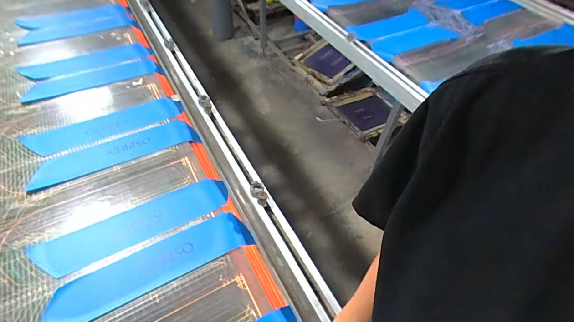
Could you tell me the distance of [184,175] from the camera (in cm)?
86.6

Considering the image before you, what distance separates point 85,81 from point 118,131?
1.290ft

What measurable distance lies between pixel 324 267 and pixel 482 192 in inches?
52.63

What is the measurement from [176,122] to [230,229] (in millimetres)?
442

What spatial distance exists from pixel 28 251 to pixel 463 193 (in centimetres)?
90.5

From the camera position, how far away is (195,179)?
85.9cm

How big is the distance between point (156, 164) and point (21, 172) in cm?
36.6

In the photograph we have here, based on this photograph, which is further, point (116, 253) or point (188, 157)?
point (188, 157)

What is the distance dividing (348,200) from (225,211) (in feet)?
3.66

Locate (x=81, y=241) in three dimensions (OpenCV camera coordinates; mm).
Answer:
(-506, 199, 736)

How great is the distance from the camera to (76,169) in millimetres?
864

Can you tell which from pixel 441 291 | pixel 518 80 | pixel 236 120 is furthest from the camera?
pixel 236 120

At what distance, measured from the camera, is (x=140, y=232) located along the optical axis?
761mm

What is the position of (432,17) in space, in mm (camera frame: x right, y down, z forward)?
(815, -803, 1675)

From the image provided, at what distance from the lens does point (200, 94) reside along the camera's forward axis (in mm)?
1025

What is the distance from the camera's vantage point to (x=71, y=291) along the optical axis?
65.4 cm

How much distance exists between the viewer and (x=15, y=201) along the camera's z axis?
2.567 feet

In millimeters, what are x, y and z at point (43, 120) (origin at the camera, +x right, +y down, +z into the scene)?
(-805, -133, 987)

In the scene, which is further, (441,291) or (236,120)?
(236,120)

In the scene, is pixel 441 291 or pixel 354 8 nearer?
pixel 441 291

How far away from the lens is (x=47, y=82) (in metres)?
1.11

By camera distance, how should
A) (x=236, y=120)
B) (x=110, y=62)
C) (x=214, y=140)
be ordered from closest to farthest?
(x=214, y=140)
(x=110, y=62)
(x=236, y=120)

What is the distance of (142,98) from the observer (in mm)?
1101
